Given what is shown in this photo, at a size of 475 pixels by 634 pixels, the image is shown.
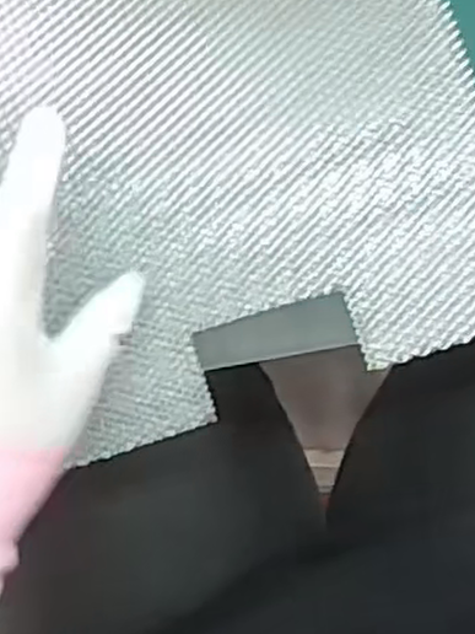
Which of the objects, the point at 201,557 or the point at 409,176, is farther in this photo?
the point at 201,557

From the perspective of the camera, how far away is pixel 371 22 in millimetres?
418

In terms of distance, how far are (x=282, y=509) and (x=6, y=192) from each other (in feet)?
1.008

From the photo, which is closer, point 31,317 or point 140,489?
point 31,317

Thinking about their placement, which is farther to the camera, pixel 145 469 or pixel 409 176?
pixel 145 469

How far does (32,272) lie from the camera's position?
0.335 m

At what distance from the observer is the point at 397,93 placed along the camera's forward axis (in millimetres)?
418

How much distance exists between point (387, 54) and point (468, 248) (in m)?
0.101

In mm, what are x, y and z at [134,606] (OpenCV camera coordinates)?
(-57, 160, 508)

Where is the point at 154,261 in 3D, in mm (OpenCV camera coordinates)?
(-38, -26, 414)

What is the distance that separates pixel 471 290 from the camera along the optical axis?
0.415 metres

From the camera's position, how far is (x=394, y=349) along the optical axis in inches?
16.38

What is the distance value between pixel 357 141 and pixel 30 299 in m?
0.177

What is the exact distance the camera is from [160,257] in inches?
16.31

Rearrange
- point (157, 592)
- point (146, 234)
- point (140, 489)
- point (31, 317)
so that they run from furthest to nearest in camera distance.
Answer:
point (140, 489) > point (157, 592) > point (146, 234) > point (31, 317)

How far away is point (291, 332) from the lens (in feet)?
1.354

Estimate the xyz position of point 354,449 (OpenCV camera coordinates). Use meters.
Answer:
(0.087, 0.097, 0.658)

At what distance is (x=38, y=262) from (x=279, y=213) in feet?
0.429

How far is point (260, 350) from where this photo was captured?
409 millimetres

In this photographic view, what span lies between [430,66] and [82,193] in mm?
175

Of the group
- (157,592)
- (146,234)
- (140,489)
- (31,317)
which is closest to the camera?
(31,317)

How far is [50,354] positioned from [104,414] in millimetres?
67

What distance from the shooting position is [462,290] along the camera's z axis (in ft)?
1.361
